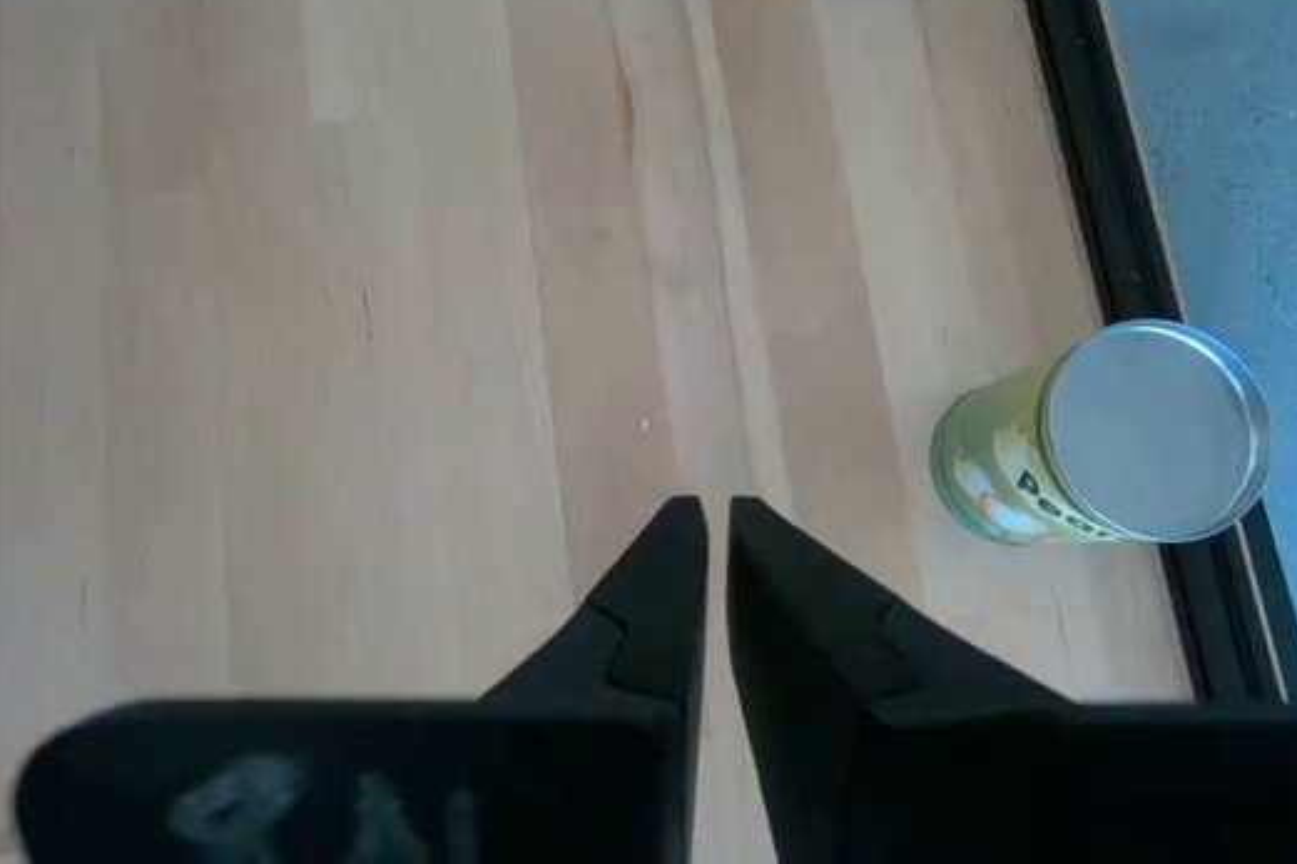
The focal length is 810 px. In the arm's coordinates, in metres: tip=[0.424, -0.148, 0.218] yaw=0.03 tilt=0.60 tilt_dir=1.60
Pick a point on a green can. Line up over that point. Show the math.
Green can: pixel (1106, 441)
Where the gripper would land: (655, 588)
Gap right in the picture ≈ 0.134 m
Gap up in the picture ≈ 0.041 m
Picture right, in the arm's axes = (cos(yaw), sin(yaw)) = (cos(0.03), sin(0.03)) = (1.000, 0.030)
Picture up, in the arm's axes = (-sin(yaw), cos(yaw)) = (-0.030, 1.000)
Move = gap right × picture right + gap up × picture up = 0.134 × (1.000, 0.030) + 0.041 × (-0.030, 1.000) = (0.133, 0.045) m
Target = tip + move = (0.424, -0.148) + (0.133, 0.045) = (0.557, -0.103) m
Length of the move = √(0.133² + 0.045²) = 0.140 m
Lined up before moving (within 0.02 m)? 0.140 ≥ 0.02, so no
